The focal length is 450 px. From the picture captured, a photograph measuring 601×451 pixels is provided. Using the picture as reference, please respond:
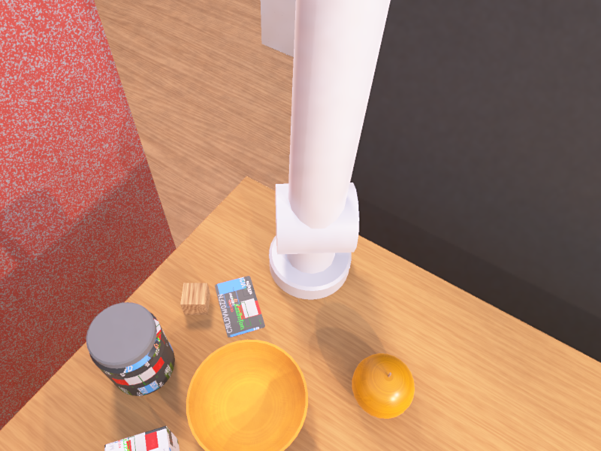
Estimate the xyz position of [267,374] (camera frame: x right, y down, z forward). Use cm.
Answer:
(-4.2, 19.4, 58.8)

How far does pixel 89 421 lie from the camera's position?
1.817 ft

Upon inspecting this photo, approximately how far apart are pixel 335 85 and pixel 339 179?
0.130 metres

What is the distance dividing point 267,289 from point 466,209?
41.2 cm

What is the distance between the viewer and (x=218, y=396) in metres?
0.572

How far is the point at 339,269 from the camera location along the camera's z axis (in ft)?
2.145

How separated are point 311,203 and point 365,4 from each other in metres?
0.238

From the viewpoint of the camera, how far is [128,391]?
55.2cm

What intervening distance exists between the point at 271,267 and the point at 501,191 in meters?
0.413

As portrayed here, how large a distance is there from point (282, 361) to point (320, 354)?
0.204 ft

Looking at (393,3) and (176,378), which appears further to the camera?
(393,3)

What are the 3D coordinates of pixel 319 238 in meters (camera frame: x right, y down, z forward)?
(0.024, 0.016, 0.562)

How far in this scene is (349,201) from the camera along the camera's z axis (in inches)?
22.04

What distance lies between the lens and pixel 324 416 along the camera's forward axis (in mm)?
569

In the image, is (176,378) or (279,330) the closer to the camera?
(176,378)

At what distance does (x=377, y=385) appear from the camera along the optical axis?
527mm

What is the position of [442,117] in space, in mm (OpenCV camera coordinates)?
(229, -173, 729)

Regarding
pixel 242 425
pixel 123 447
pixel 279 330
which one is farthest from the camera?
pixel 279 330

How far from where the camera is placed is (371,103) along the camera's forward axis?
0.788 meters

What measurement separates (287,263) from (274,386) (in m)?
0.170

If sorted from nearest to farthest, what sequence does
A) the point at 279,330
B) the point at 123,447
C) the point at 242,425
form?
the point at 123,447 < the point at 242,425 < the point at 279,330

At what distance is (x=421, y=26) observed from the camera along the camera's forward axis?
64.5 cm
